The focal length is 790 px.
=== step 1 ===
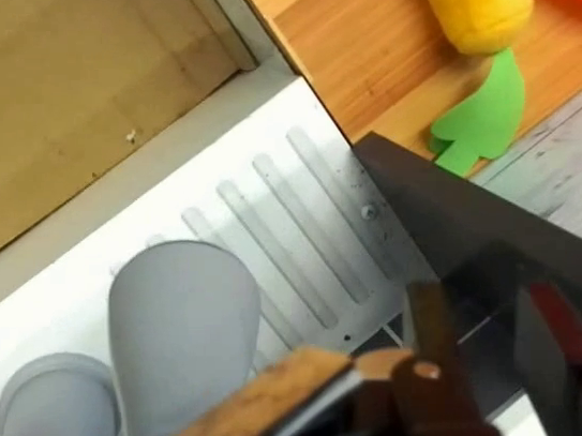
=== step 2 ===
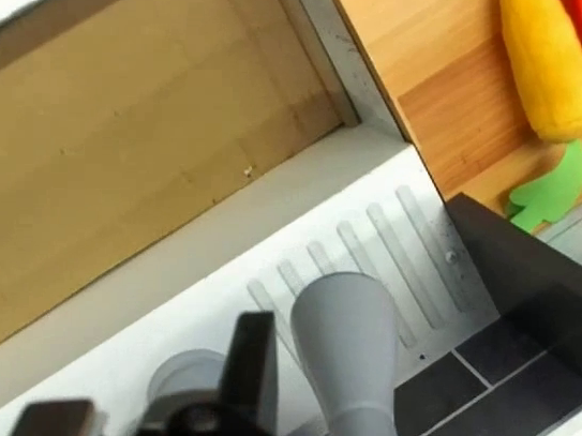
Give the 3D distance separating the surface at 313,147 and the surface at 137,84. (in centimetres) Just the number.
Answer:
11.2
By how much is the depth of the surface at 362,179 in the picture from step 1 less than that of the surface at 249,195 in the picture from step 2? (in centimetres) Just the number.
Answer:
14.4
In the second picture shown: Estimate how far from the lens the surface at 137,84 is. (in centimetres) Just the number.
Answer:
47.1
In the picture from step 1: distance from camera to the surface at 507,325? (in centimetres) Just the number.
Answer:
29.1
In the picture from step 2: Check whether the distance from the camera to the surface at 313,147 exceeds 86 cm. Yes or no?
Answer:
no
